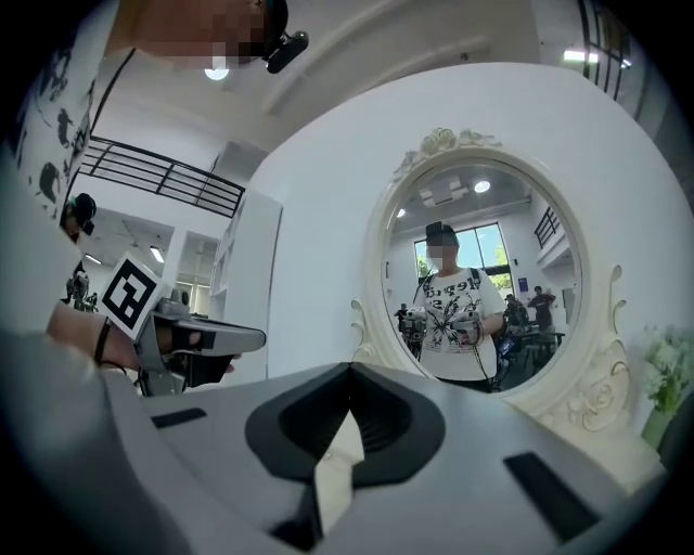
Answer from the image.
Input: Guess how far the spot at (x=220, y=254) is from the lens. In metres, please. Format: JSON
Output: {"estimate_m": 1.251}
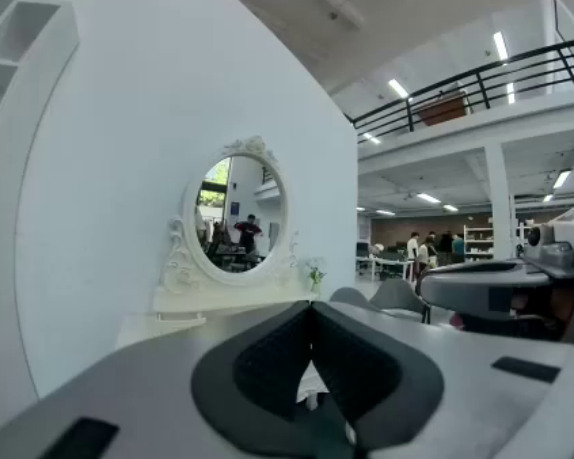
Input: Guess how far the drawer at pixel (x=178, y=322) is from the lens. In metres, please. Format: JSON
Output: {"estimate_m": 0.733}
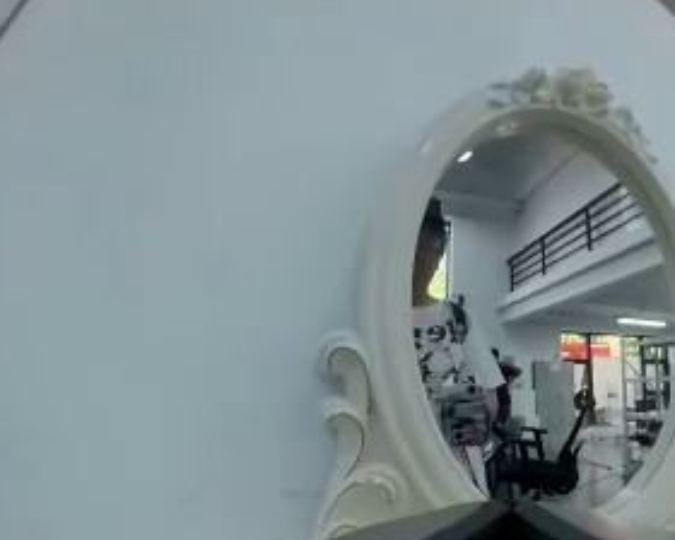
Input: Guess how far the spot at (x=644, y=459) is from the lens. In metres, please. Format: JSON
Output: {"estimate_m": 0.341}
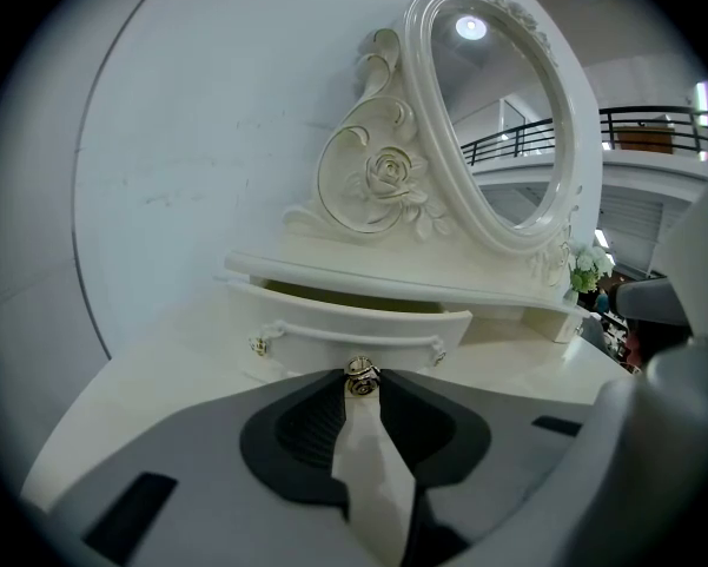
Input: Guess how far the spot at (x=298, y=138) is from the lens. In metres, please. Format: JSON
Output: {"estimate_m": 0.207}
